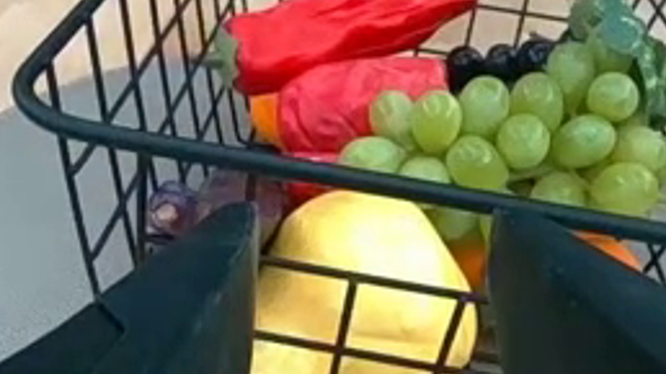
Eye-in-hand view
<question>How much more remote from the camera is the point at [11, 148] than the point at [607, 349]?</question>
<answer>around 334 mm</answer>
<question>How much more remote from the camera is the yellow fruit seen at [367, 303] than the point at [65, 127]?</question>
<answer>around 57 mm</answer>
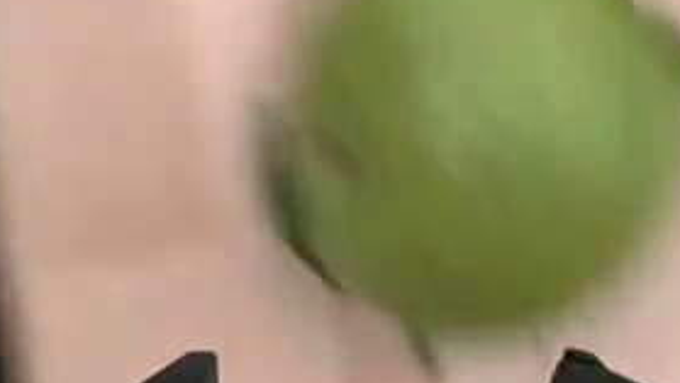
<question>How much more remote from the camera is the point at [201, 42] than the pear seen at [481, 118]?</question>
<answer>around 67 mm</answer>
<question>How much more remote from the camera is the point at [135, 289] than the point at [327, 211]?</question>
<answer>around 42 mm</answer>
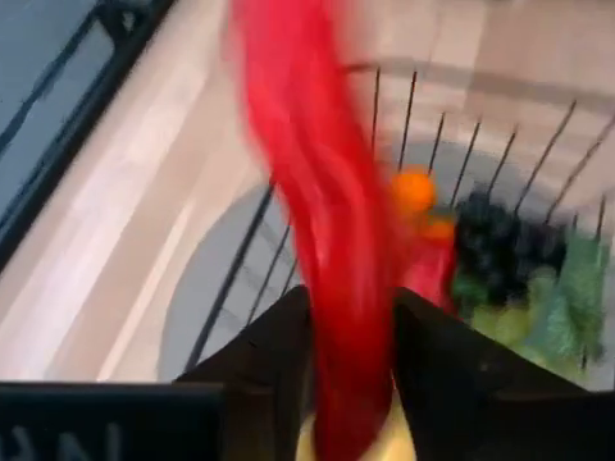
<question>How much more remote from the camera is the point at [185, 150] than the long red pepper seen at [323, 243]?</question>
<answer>around 368 mm</answer>
